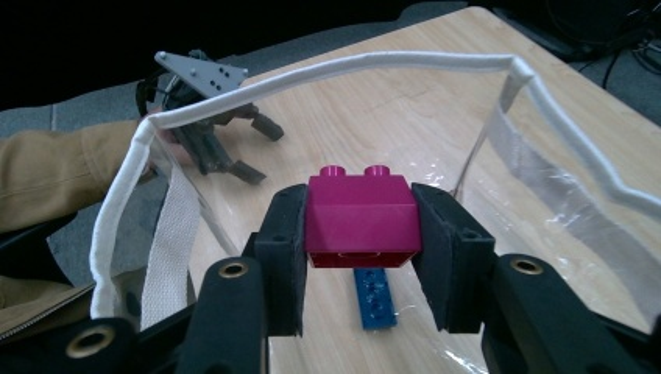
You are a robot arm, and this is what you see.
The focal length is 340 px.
> From the camera's point of view, which is nearer: the surface at (332, 237) or the surface at (605, 94)?
The surface at (332, 237)
> Would you say the magenta toy brick near (360, 220) sits under 4 centimetres away from the camera? (Y/N)
N
> Please give distance of the surface at (569, 72) from the magenta toy brick near (360, 220). I need it in cm.
~56.7 centimetres
> If I'm looking through this camera, how far away is the surface at (568, 59) (cm)?
~148.8 centimetres
> I want the depth gap: how far behind the surface at (441, 256) is the surface at (569, 72) (cm)?
~42.4 centimetres
> Q: distance between the surface at (554, 284) and the surface at (441, 256) (cm)?
~2.2 centimetres
> the surface at (339, 66) further than 50 centimetres from cam
(Y/N)
N
> Quick one: depth of the surface at (554, 284) (cm)?
~6.1 centimetres
